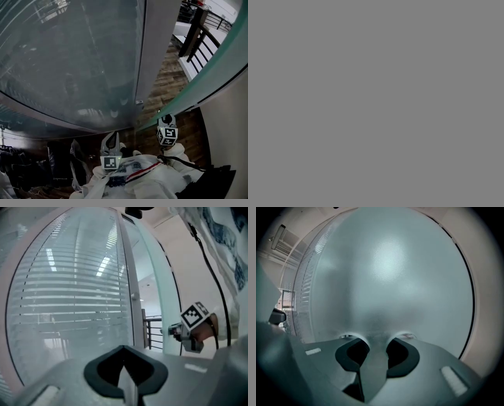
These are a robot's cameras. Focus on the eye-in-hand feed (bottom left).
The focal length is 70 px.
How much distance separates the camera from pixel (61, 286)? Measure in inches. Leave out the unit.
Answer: 5.3
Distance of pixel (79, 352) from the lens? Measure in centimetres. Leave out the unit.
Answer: 12.8
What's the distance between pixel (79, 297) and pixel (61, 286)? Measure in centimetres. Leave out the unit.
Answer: 5.8
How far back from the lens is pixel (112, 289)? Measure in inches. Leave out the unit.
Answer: 8.3
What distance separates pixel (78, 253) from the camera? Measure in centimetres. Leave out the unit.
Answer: 16.5
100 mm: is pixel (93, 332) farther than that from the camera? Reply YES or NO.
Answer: YES
